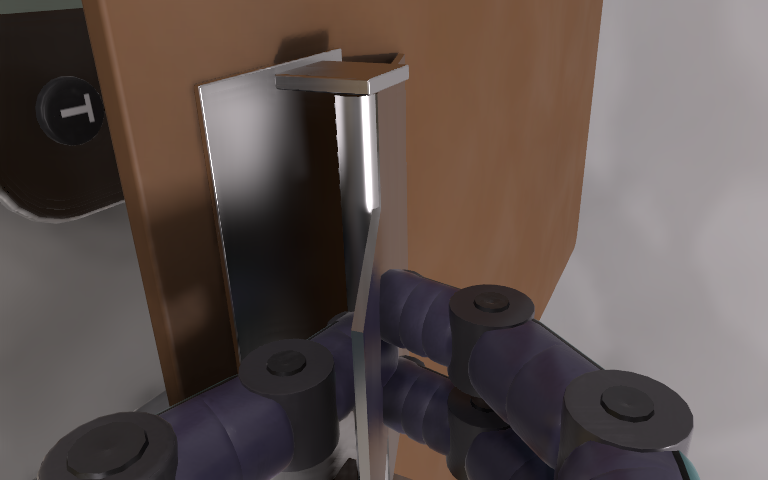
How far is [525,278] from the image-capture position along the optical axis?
25.7cm

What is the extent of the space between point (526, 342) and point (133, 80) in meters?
0.050

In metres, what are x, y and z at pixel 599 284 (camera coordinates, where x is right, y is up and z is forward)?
(0.167, -0.035, 0.479)

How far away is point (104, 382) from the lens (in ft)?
0.694

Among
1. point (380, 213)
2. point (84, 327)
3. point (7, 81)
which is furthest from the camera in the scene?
point (84, 327)

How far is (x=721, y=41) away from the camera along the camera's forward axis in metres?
0.378

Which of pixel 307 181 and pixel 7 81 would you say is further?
pixel 7 81

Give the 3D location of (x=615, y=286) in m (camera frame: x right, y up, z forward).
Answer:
(0.177, -0.036, 0.472)

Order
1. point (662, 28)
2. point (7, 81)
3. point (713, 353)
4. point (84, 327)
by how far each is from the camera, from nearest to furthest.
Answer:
point (7, 81)
point (84, 327)
point (662, 28)
point (713, 353)

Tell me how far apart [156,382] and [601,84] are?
13.54 inches

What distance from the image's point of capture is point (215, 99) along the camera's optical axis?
7.1 centimetres

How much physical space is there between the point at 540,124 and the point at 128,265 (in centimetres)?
15.8

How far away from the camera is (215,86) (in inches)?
2.80

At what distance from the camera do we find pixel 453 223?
0.526 ft

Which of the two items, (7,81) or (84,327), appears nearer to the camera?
(7,81)

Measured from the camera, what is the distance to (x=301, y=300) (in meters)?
0.096

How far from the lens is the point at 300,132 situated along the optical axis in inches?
3.47

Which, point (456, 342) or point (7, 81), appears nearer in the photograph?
point (456, 342)

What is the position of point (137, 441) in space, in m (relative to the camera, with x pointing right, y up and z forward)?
(-0.026, -0.021, 0.064)

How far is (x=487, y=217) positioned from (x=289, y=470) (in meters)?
0.125

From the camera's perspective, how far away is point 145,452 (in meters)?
0.063

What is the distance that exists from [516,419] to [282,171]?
0.045 m

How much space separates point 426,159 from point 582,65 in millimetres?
197
